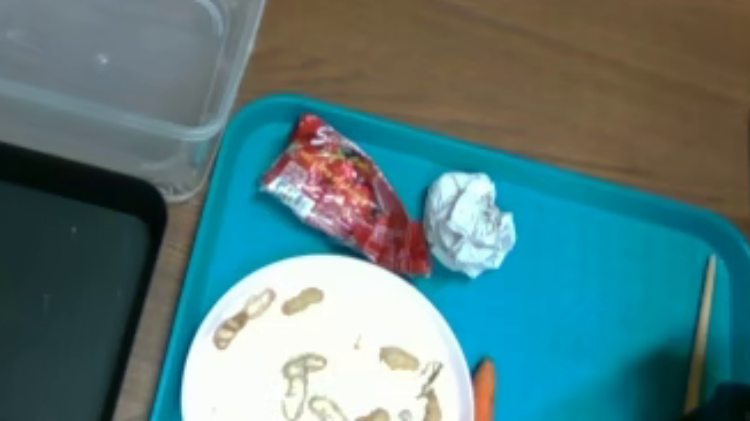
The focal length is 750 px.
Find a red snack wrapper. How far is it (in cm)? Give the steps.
Location: (323, 178)
Opposite edges: (285, 150), (429, 257)
Apparent size = sqrt((429 - 285)^2 + (257 - 150)^2) = 179 px
Physical size ≈ 12.0 cm
Depth = focal length * physical size / apparent size = 750 * 12.0 / 179 = 50.3 cm
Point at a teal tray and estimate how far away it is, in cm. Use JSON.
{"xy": [578, 316], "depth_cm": 53.2}
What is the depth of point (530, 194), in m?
0.554
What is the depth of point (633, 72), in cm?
60.9
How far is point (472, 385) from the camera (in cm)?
48.4
